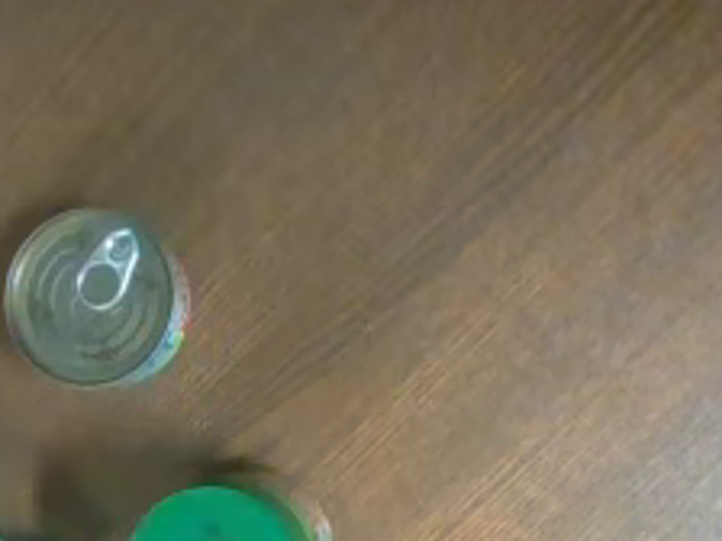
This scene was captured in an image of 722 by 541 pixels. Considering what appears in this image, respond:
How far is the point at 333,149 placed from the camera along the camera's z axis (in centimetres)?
46.0

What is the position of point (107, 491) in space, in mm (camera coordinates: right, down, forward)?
(-112, 98, 452)

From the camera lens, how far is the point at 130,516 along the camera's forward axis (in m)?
0.450

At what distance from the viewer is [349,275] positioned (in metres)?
0.454

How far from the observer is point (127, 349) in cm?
42.7

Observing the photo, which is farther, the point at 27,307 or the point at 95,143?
the point at 95,143

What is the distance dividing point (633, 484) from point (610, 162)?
0.127 metres

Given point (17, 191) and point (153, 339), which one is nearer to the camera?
point (153, 339)

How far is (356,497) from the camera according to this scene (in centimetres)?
44.3

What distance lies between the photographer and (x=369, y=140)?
45.9cm

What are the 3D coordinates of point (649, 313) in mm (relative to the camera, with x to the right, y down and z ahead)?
(109, 18, 442)

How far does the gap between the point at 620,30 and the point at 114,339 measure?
0.776 ft

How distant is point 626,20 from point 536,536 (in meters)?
0.208

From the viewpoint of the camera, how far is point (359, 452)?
0.445 meters

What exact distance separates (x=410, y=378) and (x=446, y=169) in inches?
3.45

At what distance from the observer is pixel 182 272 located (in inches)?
17.86

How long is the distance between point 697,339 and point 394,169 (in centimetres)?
13.5

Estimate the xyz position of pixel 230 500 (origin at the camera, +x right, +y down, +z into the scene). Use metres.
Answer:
(-0.046, 0.081, 0.364)

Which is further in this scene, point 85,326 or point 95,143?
point 95,143

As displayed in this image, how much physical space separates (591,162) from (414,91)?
7.6 cm

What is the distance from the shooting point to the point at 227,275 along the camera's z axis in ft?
1.504
